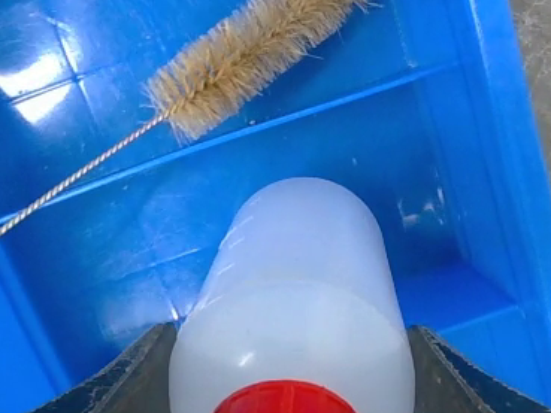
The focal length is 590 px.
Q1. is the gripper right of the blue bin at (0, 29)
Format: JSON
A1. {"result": true}

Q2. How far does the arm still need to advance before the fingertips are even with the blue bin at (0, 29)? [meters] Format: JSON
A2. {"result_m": 0.13}

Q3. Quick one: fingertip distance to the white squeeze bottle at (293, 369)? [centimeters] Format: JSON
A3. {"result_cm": 4}

